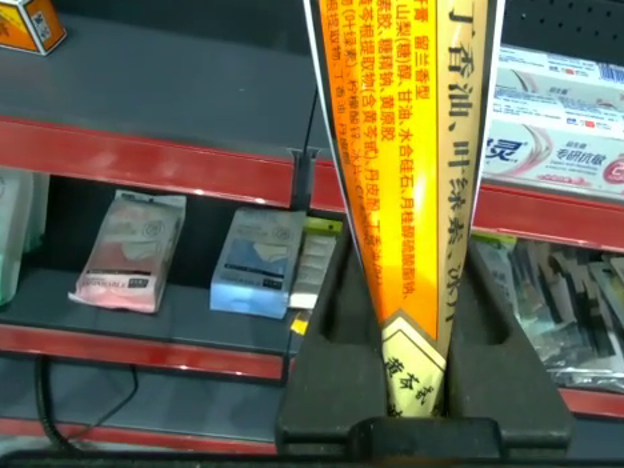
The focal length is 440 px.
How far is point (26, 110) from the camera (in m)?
0.332
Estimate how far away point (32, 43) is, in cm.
36.9
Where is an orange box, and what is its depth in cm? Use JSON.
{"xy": [4, 16], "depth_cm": 35.2}
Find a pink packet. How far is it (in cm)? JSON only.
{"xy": [122, 279], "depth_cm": 67.7}
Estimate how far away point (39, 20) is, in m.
0.364
